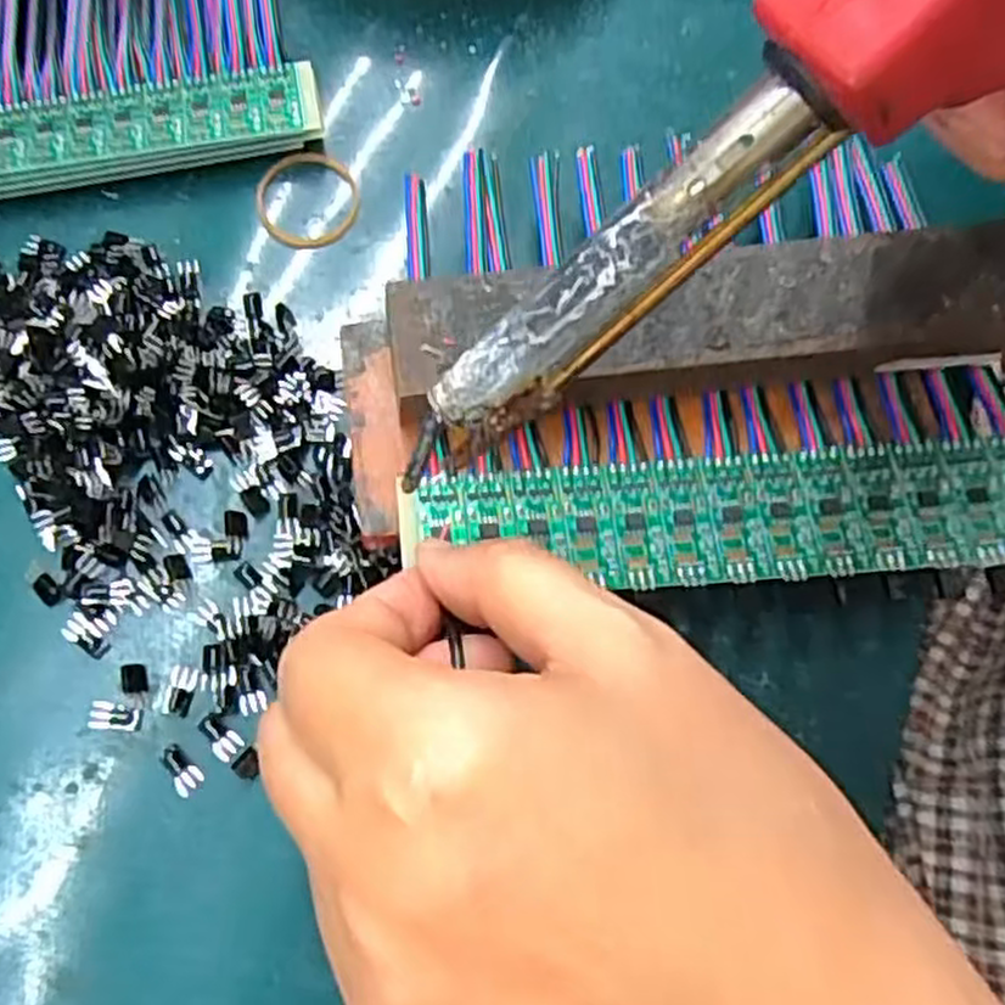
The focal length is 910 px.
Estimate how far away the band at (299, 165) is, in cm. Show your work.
Opposite edges: (254, 201), (361, 201)
True size ≈ 3.3 cm
Size in the image = 361 - 254 = 107 px
Depth = focal length · true size / size in the image = 910 · 3.3 / 107 = 28.1 cm
